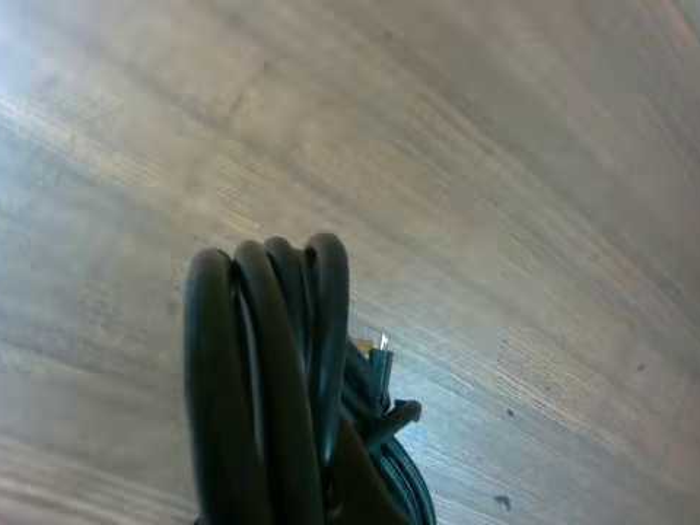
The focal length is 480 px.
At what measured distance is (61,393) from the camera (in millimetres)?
203

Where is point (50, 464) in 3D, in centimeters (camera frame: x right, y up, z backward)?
(-13.5, -9.1, -20.0)

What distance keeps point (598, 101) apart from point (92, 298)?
392 millimetres

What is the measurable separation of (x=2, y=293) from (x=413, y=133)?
23.7 centimetres

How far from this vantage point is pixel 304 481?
0.214 ft

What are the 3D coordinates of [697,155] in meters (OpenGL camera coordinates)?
(0.322, 0.100, -0.464)

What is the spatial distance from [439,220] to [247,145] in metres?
0.13

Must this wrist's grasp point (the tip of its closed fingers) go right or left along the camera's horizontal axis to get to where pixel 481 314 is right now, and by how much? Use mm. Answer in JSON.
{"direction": "right", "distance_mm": 98}

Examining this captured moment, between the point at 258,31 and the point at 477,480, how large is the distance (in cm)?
31.6

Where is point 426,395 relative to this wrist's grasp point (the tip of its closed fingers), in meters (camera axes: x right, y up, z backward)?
(0.057, -0.051, -0.212)

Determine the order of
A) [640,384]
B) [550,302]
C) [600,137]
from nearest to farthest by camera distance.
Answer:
1. [550,302]
2. [600,137]
3. [640,384]

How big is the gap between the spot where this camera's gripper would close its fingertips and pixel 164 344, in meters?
0.15

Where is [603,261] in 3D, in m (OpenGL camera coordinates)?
(0.203, 0.001, -0.397)

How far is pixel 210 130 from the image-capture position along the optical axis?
0.773ft

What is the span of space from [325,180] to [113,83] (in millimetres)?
118

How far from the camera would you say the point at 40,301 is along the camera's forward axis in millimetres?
198

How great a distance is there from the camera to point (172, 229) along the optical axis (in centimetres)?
22.7

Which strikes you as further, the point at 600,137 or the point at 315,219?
the point at 600,137

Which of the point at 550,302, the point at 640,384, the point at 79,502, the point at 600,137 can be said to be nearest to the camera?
the point at 79,502

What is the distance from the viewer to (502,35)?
0.34m

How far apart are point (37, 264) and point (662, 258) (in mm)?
479

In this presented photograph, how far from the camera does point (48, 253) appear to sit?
199mm

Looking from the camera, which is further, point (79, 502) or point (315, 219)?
point (315, 219)

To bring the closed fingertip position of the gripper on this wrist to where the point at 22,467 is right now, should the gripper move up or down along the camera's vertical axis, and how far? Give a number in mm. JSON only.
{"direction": "down", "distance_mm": 56}

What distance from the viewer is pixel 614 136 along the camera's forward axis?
0.40 m

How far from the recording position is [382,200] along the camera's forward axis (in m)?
0.29

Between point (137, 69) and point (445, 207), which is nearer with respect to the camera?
point (137, 69)
